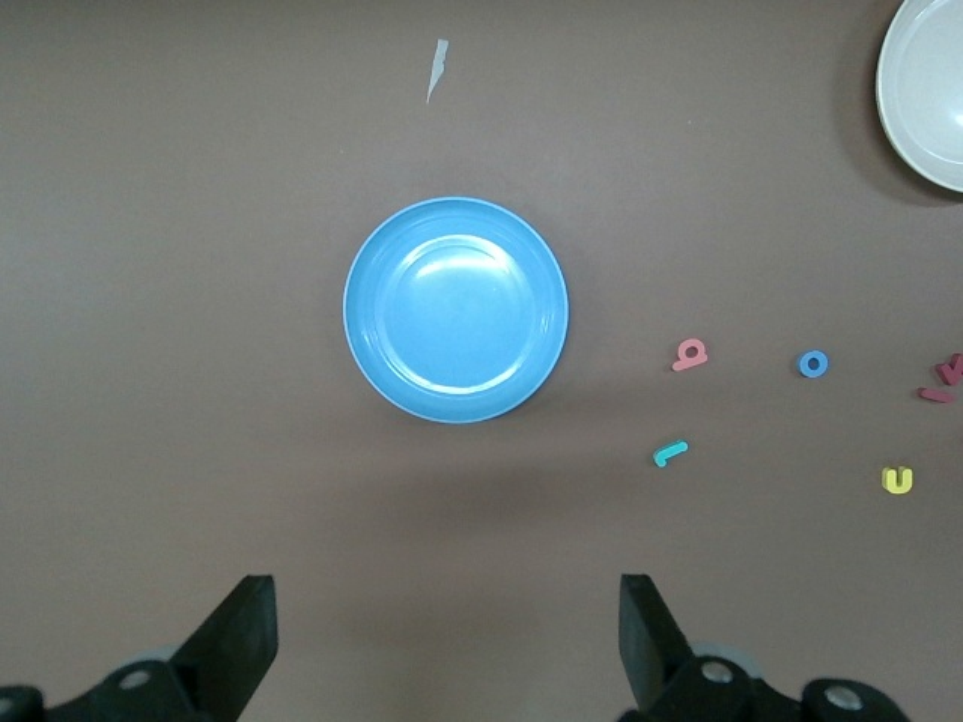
Operator: Could you tell me the width of the blue plate at [456, 301] (centimeters)?
Robot: 19.7
